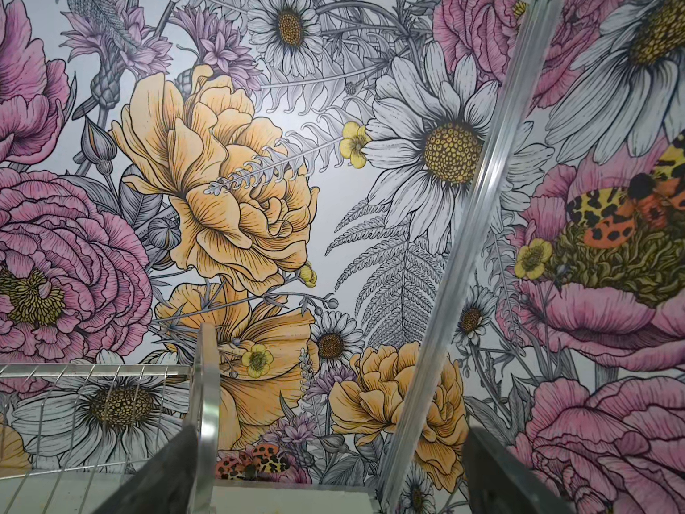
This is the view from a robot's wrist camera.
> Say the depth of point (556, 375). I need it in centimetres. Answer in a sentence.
I'd estimate 38.9 cm.
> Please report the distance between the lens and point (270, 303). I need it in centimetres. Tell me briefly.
Looks like 55.1 cm.
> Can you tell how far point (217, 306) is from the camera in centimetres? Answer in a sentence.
The depth is 53.1 cm.
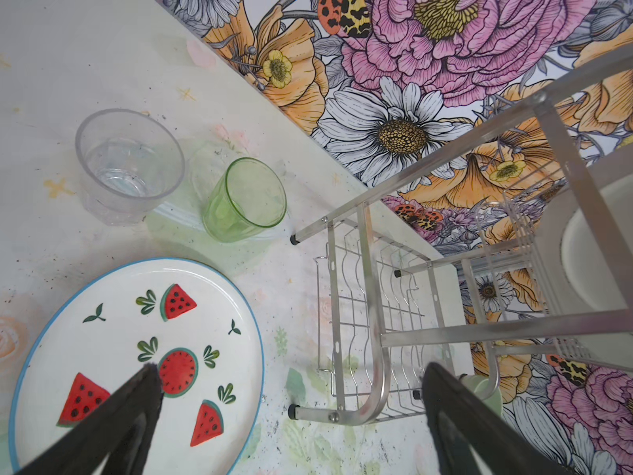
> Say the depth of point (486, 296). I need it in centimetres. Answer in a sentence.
I'd estimate 90.3 cm.
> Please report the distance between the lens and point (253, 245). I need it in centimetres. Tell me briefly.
Looks like 38.8 cm.
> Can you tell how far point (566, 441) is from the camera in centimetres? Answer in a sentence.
The depth is 66.6 cm.
